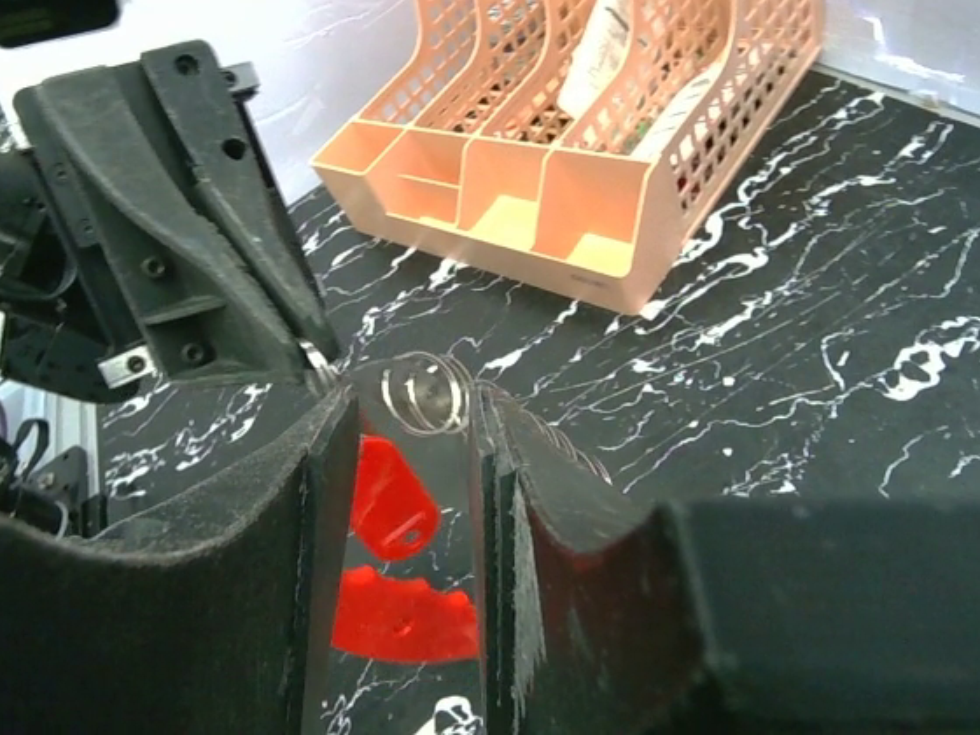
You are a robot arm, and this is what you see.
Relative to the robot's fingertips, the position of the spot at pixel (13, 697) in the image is lower.
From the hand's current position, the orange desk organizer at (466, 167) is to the right.
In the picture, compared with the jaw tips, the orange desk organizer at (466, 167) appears higher.
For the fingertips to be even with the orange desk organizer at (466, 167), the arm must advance 36.1 centimeters.
